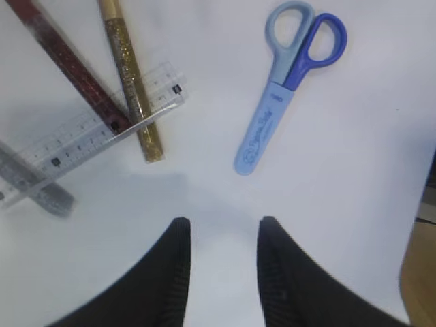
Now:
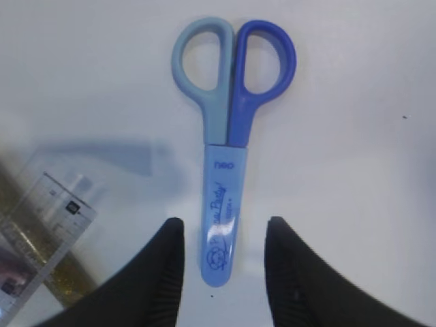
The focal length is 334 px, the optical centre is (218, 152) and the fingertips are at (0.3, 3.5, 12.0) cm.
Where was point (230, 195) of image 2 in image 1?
[273, 119]
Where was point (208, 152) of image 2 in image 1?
[270, 86]
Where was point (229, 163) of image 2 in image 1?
[280, 98]
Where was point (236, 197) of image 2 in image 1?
[276, 121]
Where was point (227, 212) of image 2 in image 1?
[267, 129]
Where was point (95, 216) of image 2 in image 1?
[187, 100]
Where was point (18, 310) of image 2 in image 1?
[115, 143]
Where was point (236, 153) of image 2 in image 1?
[287, 93]
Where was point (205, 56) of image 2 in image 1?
[290, 24]
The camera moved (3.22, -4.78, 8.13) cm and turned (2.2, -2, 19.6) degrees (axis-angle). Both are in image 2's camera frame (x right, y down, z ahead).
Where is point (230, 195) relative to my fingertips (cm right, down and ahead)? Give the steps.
In image 1: (273, 119)
Lens distortion: small
Corrected for the turn = (273, 119) rotated by (-2.2, 2, -19.6) degrees = (272, 113)
Parallax in y = 113 − 195 = -82 px
Pixels from centre = 113 − 152 = -39 px
Depth = (focal length × move down − pixels from centre × move ahead) ÷ parallax = (334 × (-4.78) − (-39) × 8.13) ÷ (-82) = (-1596.52 − (-317.07)) ÷ (-82) = -1279.45 ÷ (-82) = 15.6 cm
Right of the camera = (x − centre x) × depth ÷ focal length = (230 − 218) × 15.6 ÷ 334 = 0.6 cm
Down from the camera = (y − centre y) × depth ÷ focal length = (195 − 152) × 15.6 ÷ 334 = 2.0 cm
Offset = (right, down, depth) − fingertips = (0.6, 2.0, 15.6) − (0.3, 3.5, 12.0) = (0.3, -1.5, 3.6) cm
Is that point where the fingertips would close? no
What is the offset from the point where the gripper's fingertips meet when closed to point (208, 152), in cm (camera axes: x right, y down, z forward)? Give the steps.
In image 1: (270, 86)
Lens distortion: small
Corrected for the turn = (270, 86) rotated by (-2.2, 2, -19.6) degrees = (258, 83)
Parallax in y = 83 − 152 = -69 px
Pixels from centre = 83 − 152 = -69 px
Depth = (focal length × move down − pixels from centre × move ahead) ÷ parallax = (334 × (-4.78) − (-69) × 8.13) ÷ (-69) = (-1596.52 − (-560.97)) ÷ (-69) = -1035.55 ÷ (-69) = 15.0 cm
Right of the camera = (x − centre x) × depth ÷ focal length = (208 − 218) × 15.0 ÷ 334 = -0.4 cm
Down from the camera = (y − centre y) × depth ÷ focal length = (152 − 152) × 15.0 ÷ 334 = 0.0 cm
Offset = (right, down, depth) − fingertips = (-0.4, 0.0, 15.0) − (0.3, 3.5, 12.0) = (-0.7, -3.5, 3.0) cm
Is that point where the fingertips would close? no
